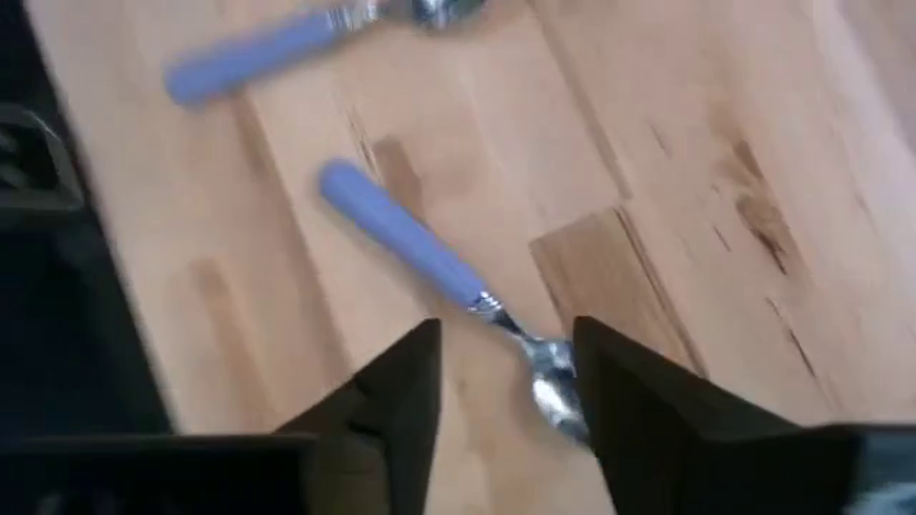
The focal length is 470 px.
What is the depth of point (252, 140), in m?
0.203
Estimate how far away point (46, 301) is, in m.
0.226
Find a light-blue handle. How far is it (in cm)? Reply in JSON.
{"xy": [211, 72], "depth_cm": 20.0}
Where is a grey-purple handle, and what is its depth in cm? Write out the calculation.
Position in the image: (351, 192)
Opposite edges: (324, 168), (477, 297)
Apparent span = sqrt((477 - 324)**2 + (297 - 168)**2) = 200 px
Actual span ~ 8.4 cm
Depth = focal length * actual span / apparent span = 470 * 8.4 / 200 = 19.7 cm
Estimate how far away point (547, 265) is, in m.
0.179
